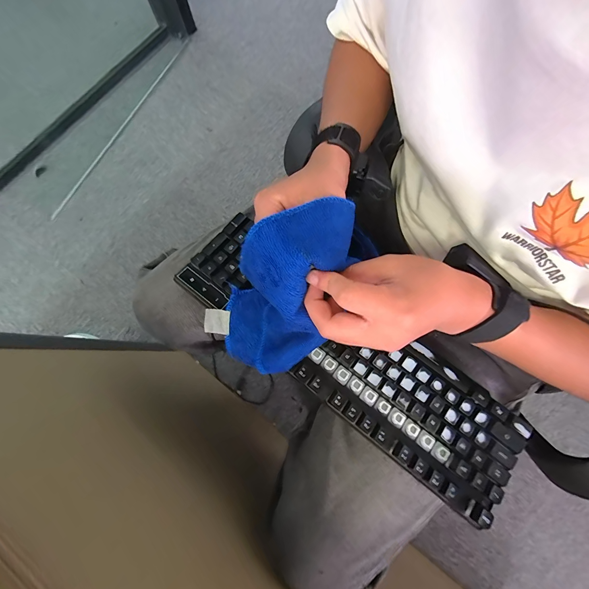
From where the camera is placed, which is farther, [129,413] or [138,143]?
[138,143]

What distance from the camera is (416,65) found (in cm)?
23.5

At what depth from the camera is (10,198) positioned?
104.0 cm

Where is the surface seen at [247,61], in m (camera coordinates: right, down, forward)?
(-0.196, -0.969, 1.194)

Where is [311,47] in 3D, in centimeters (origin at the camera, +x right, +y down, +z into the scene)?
(6.7, -97.1, 113.0)

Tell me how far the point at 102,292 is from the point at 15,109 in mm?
915

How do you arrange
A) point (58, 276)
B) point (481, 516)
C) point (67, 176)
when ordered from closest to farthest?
point (481, 516) < point (58, 276) < point (67, 176)

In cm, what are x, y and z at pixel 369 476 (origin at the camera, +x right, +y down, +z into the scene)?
(8.4, 20.4, 32.3)

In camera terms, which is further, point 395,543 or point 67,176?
point 67,176

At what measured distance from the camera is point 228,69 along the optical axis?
1.190 meters

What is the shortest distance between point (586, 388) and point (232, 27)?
5.409 feet

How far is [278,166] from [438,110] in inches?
35.89

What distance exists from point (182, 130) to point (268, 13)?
0.684m

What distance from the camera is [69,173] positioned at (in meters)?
1.079

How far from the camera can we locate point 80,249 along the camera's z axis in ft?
3.301

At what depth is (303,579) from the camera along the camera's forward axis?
12.12 inches

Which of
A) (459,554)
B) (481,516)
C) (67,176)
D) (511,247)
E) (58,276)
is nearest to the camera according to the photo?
(511,247)

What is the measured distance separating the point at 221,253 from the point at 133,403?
22.68 inches

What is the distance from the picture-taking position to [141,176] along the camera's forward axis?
107.1cm

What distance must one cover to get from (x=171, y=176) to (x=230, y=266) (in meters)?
0.898

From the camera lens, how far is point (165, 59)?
117.8 cm

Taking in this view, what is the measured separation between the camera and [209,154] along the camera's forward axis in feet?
3.577

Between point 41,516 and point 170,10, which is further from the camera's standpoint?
point 170,10
